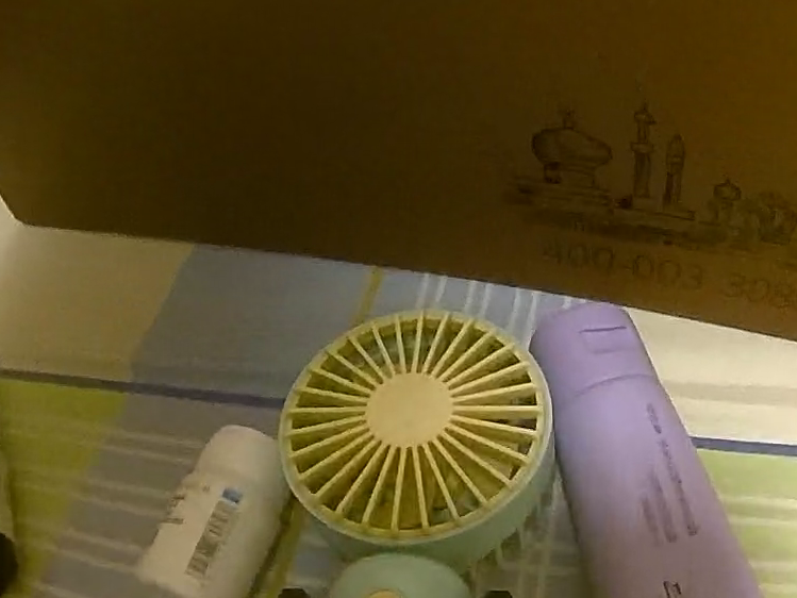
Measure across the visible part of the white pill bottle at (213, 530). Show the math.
Physical size ≈ 2.7 cm
Edges: (167, 507), (267, 558)
Size in pixels = √((267 - 167)² + (558 - 507)²) = 112 px
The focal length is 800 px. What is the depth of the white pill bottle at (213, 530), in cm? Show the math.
Depth = focal length × physical size / size in pixels = 800 × 2.7 / 112 = 19.3 cm
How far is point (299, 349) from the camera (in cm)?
23.6
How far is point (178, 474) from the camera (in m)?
0.22
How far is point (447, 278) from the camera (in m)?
0.24
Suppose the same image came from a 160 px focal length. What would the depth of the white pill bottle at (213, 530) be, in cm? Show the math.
Depth = focal length × physical size / size in pixels = 160 × 2.7 / 112 = 3.9 cm
